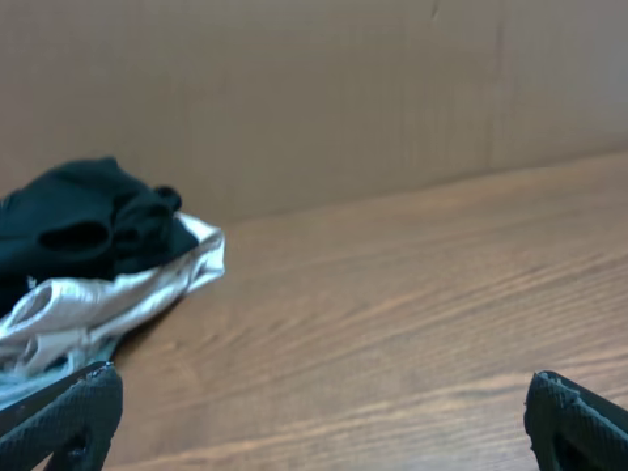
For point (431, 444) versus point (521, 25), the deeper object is point (521, 25).
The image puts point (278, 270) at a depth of 0.486 metres.
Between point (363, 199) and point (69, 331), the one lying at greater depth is point (363, 199).
